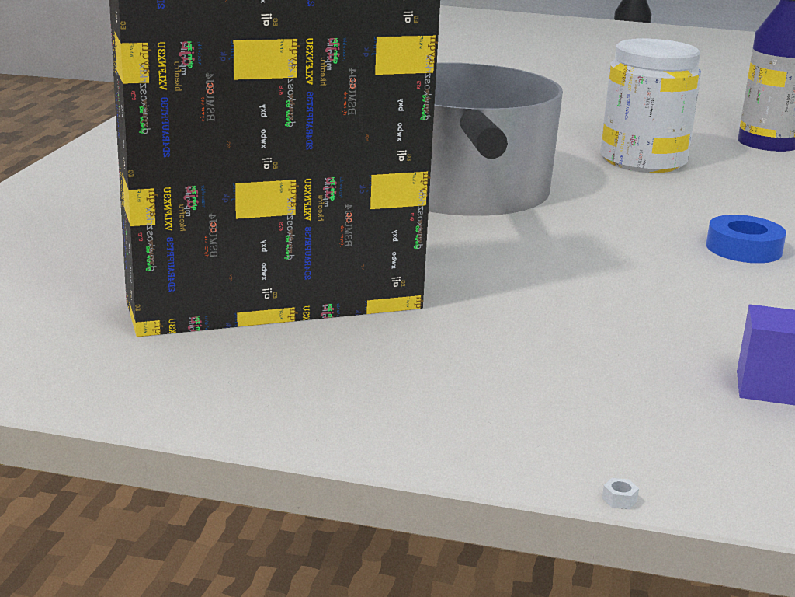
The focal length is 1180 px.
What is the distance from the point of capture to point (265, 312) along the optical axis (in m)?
0.802

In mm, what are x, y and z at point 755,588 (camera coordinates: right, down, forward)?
(184, 149, 607)

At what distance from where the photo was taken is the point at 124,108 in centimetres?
71.7

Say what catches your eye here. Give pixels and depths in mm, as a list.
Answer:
- jar (650, 105): 1124 mm

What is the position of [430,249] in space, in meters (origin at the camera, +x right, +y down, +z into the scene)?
(0.026, -0.040, 0.947)

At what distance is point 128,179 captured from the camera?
73.6 cm

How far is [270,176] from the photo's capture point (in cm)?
76.4

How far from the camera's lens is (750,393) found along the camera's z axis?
737 millimetres

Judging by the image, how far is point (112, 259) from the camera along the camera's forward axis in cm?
90.0

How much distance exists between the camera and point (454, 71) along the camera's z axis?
1.136m

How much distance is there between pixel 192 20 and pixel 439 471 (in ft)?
1.004

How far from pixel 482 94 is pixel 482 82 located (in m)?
0.011

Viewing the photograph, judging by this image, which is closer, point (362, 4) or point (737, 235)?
point (362, 4)

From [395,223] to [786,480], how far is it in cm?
30.6

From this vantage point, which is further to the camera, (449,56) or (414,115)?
(449,56)

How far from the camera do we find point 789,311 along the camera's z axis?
0.746 metres

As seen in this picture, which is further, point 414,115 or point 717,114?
point 717,114

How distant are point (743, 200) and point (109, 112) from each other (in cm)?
339.1
